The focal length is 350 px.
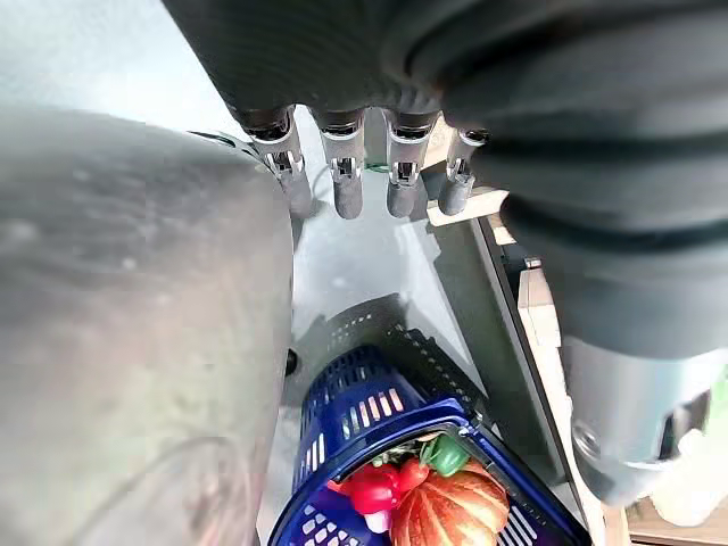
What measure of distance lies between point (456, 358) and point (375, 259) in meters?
0.259

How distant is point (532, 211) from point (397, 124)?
9.4cm

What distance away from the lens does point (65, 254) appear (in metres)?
0.081

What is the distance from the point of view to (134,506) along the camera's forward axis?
0.077 m

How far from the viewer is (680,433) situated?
3.28 inches

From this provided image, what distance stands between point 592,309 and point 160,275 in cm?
10.4

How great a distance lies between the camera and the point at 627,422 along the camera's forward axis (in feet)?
0.281

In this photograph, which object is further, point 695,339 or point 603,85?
point 695,339

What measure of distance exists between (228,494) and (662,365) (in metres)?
0.113

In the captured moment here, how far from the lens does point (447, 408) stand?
0.370m

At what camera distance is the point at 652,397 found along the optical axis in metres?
0.078

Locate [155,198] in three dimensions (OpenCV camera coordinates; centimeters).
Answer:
(-6.7, -2.9, 11.0)

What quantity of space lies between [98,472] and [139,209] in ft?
0.225

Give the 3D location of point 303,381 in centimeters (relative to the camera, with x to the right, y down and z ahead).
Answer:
(-13.2, 16.8, 68.1)

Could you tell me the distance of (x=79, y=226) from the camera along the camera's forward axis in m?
0.087

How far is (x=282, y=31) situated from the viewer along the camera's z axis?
67 millimetres

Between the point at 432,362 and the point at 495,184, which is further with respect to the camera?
the point at 432,362

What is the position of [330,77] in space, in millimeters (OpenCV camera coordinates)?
(-9, -47, 77)

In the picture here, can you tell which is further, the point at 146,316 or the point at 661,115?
the point at 146,316

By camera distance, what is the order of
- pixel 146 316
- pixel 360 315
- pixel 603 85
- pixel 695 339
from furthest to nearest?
pixel 360 315 → pixel 146 316 → pixel 695 339 → pixel 603 85

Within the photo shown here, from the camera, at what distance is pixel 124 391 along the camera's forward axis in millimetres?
79

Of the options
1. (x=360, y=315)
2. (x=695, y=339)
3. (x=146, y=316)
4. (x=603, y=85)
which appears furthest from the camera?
(x=360, y=315)
